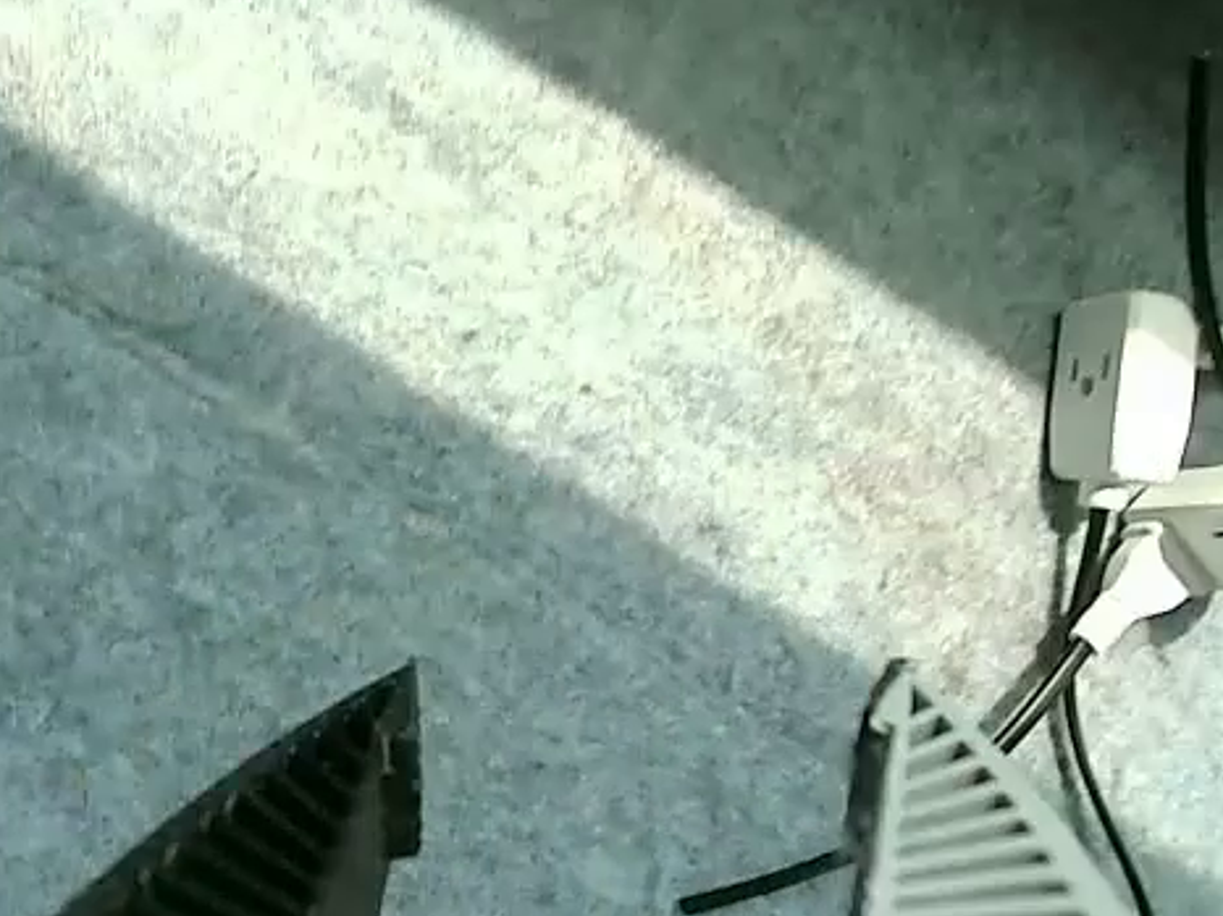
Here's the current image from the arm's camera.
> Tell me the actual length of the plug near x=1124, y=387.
approx. 0.047 meters
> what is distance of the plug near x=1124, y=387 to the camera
approx. 0.295 meters
